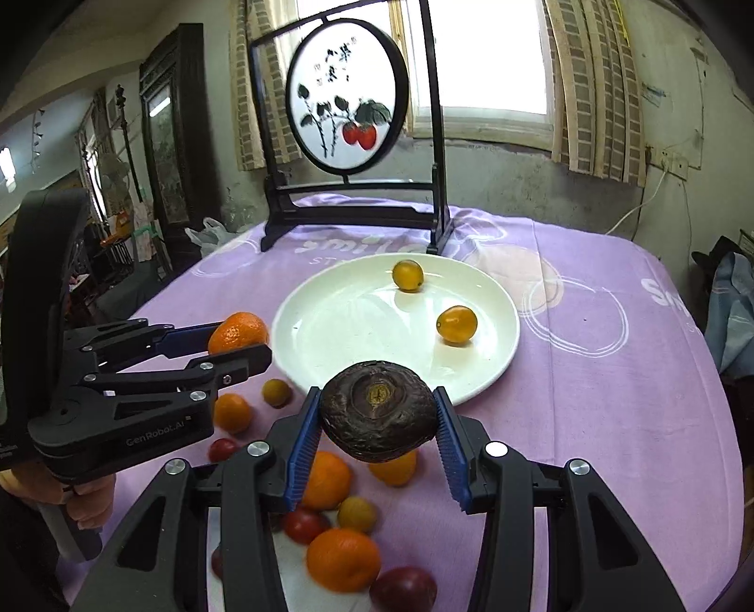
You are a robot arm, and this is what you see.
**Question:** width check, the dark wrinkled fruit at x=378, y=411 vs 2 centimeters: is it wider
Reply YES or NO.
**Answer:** YES

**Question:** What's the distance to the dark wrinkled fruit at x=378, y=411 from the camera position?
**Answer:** Its depth is about 10.3 centimeters.

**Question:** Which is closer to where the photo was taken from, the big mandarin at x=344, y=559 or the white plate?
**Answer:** That's the big mandarin.

